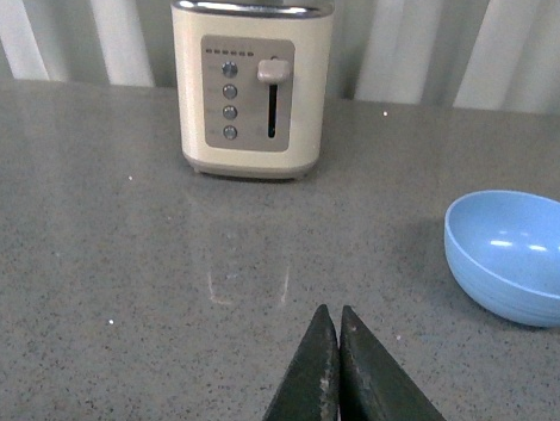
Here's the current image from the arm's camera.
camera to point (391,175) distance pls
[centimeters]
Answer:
It's about 55.2 cm away.
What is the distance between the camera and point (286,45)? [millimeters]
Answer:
Somewhere near 427 mm.
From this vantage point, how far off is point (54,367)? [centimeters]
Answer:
Close to 30.8 cm.
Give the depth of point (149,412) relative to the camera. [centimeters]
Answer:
The depth is 28.3 cm.
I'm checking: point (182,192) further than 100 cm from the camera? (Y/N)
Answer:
N
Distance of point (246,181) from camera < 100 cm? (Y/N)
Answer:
Y
